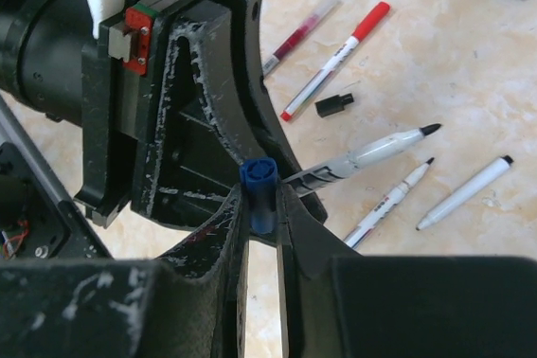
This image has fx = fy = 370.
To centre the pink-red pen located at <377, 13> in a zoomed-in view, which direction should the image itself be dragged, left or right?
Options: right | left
left
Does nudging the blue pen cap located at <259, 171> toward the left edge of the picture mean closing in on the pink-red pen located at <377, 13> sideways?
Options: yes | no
no
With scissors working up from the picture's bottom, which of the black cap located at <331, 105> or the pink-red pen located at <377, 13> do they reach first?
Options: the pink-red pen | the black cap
the black cap
